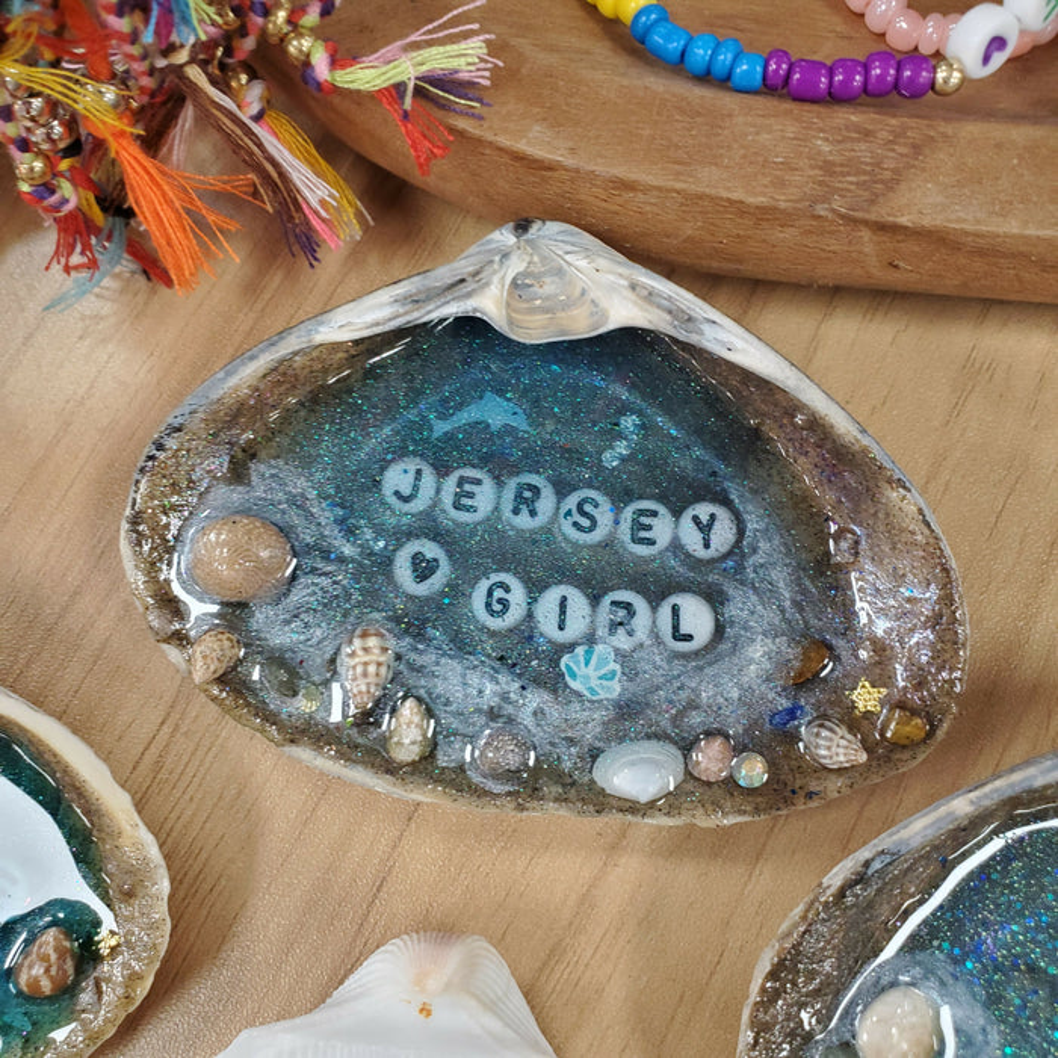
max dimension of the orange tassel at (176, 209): 24 mm
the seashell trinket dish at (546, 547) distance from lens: 229 mm
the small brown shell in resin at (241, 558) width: 13 mm
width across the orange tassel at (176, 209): 14 mm
